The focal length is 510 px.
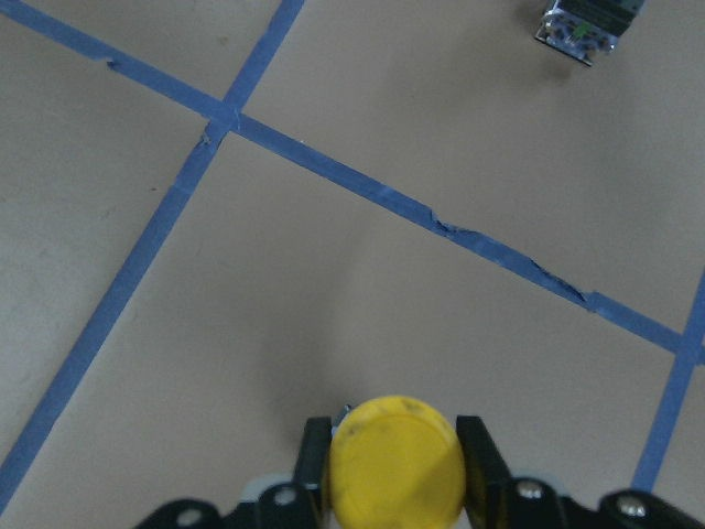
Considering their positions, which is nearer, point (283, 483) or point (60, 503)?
point (283, 483)

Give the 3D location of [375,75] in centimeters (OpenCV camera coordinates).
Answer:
(1.0, -9.0, 24.4)

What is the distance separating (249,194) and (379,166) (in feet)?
0.198

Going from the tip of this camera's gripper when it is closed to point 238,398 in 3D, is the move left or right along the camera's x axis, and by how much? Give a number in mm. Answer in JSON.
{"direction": "left", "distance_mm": 60}

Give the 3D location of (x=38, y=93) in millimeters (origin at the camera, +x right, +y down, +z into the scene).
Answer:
(-143, -77, 230)

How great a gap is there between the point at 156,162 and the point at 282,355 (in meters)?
0.102

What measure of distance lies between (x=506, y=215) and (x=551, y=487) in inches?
5.71

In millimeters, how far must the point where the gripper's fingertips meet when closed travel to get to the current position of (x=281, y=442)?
69

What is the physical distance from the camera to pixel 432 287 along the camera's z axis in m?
0.229

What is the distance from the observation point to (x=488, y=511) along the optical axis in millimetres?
122

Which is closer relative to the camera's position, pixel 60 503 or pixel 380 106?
pixel 60 503

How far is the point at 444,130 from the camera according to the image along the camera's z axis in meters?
0.242

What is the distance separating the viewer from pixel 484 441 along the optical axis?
0.456ft

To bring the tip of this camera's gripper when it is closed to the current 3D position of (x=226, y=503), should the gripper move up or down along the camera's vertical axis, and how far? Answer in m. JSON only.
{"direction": "down", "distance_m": 0.039}

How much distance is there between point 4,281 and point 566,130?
0.261m

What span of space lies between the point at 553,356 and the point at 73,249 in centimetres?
21.4

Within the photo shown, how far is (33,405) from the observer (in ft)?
0.682

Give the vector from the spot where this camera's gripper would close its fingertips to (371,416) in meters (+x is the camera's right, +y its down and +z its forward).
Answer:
(-0.007, -0.016, -0.018)

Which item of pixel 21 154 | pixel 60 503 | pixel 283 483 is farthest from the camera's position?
pixel 21 154

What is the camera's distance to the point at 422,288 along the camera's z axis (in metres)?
0.228

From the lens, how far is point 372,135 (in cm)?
23.8

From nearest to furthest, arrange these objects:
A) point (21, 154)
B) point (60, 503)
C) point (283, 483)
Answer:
1. point (283, 483)
2. point (60, 503)
3. point (21, 154)

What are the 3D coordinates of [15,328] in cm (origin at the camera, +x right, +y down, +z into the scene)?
(-14.1, 2.7, 21.2)

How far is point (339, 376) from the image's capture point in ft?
0.718

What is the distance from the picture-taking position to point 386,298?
226mm

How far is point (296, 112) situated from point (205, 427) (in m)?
0.144
